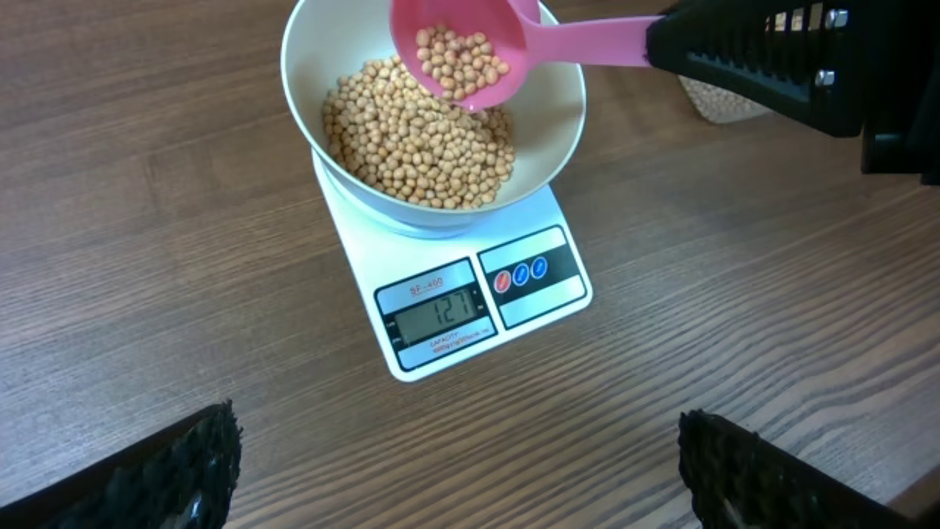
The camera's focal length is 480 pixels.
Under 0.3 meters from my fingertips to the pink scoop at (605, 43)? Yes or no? Yes
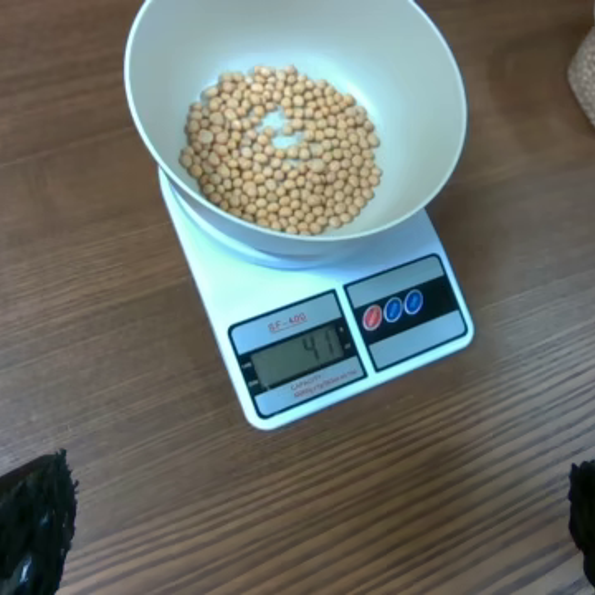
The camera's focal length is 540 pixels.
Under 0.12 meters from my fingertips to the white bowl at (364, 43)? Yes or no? No
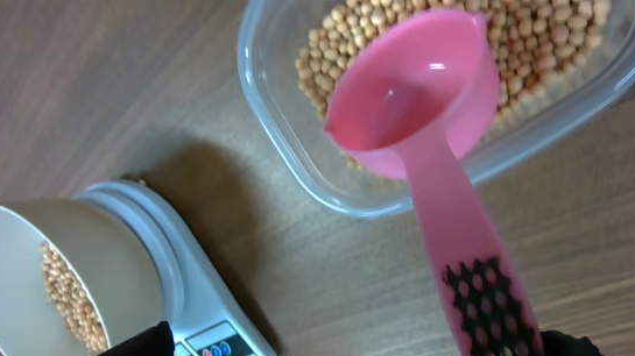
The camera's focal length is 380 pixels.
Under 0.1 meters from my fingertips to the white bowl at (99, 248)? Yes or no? No
